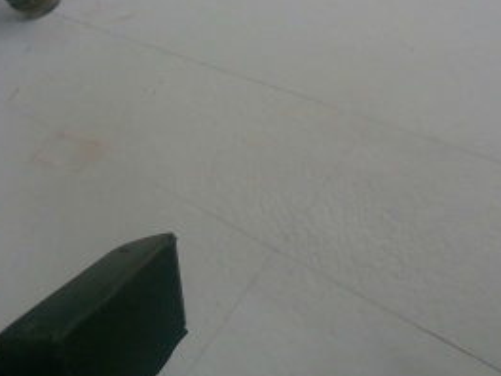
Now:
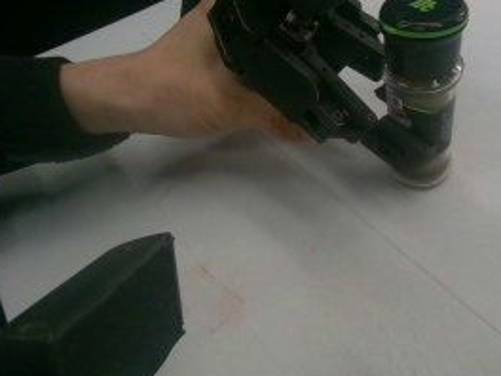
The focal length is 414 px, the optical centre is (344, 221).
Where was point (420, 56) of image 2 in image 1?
moved
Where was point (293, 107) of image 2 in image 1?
out of view
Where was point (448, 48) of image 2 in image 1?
moved
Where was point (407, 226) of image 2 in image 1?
[230, 54]
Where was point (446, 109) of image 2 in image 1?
moved
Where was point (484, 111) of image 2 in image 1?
out of view
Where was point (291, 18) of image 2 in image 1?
out of view
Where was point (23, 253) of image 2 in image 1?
out of view
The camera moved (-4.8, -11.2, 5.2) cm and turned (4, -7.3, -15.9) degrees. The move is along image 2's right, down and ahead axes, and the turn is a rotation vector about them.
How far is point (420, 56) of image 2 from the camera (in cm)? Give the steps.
Same point in image 1: it moved, so can't triangulate
Depth ≈ 18.9 cm
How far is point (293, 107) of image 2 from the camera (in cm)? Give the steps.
Same point in image 1: out of view, so can't triangulate
Depth ≈ 20.2 cm
